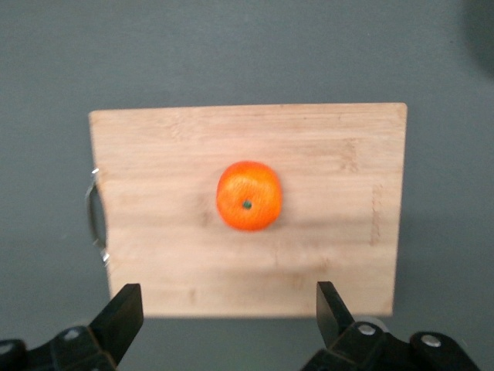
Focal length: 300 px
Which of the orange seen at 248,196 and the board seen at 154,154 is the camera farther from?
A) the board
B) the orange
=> A)
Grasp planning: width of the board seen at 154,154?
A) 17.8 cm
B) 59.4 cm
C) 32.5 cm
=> C)
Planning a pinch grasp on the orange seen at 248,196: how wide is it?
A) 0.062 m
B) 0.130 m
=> A)
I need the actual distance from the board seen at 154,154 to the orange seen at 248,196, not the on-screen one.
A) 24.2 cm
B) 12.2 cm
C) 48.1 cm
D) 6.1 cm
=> B)
